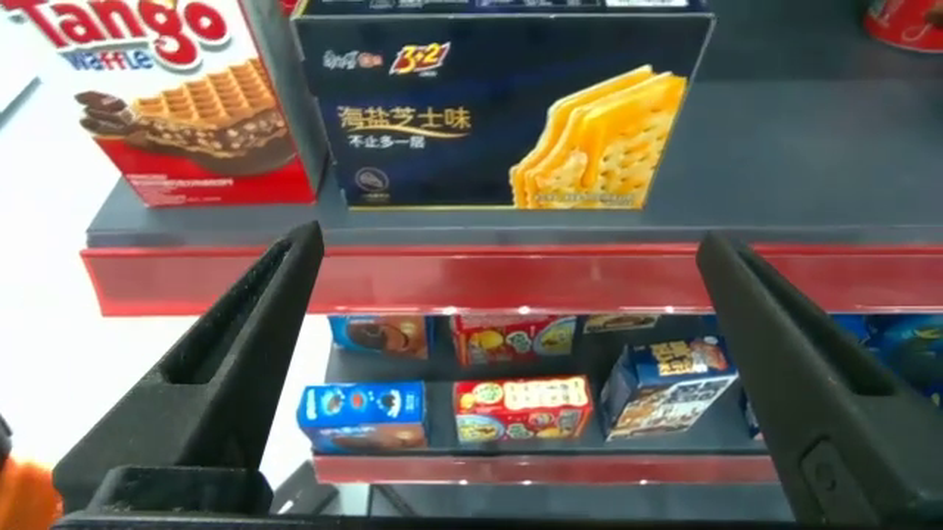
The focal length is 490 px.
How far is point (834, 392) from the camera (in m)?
0.08
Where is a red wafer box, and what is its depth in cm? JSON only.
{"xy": [208, 133], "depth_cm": 18.8}
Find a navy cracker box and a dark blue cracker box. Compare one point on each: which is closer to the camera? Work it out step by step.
Navy cracker box: at (498, 102), depth: about 16.6 cm
Dark blue cracker box: at (358, 417), depth: about 44.5 cm
Depths: 16.6 < 44.5
Closer to the camera: navy cracker box
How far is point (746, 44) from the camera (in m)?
0.30
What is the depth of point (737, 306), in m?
0.11
